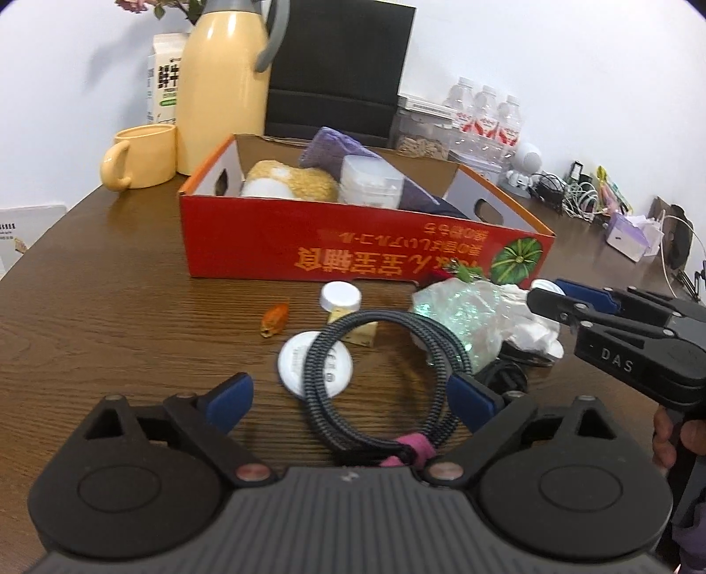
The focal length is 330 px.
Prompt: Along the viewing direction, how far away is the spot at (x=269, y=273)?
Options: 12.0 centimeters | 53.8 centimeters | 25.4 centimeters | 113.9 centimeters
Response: 25.4 centimeters

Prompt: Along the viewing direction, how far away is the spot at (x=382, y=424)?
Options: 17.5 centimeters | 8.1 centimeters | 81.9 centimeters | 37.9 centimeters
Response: 17.5 centimeters

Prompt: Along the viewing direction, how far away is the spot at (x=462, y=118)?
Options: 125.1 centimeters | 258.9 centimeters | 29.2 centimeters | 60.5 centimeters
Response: 60.5 centimeters

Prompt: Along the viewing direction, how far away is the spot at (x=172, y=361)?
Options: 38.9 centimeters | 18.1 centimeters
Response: 18.1 centimeters

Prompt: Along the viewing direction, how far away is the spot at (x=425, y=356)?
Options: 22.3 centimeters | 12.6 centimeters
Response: 22.3 centimeters

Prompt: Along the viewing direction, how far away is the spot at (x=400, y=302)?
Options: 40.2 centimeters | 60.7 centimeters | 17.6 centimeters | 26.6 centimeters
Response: 26.6 centimeters

